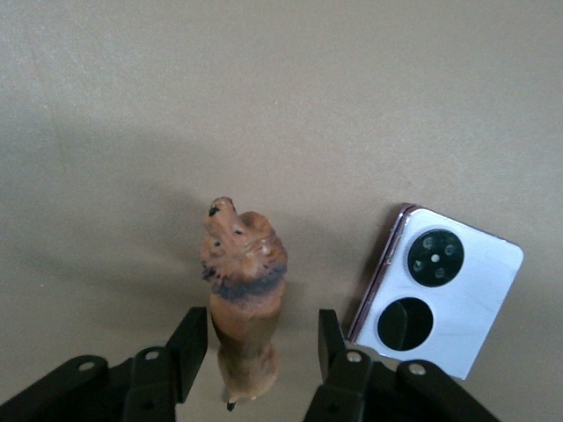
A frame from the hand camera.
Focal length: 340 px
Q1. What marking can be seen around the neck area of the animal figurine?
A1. There is a dark, blackish band around its neck area.

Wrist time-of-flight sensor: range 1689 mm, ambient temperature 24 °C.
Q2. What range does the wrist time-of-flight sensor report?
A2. 1689 mm

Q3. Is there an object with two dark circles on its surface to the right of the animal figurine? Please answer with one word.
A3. Yes

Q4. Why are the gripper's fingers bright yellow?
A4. The gripper's fingers are not yellow; they are black.

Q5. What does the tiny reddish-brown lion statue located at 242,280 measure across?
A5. Around 2.8 cm

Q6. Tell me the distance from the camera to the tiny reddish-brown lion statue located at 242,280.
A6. Around 11.6 cm

